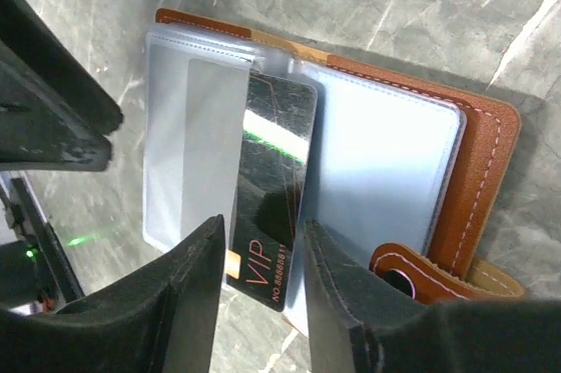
1. In the photo, is the brown card holder at (450, 275) right or left of the dark card?
Right
2. In image coordinates, must the brown card holder at (450, 275) move up or down to reach the dark card?
Up
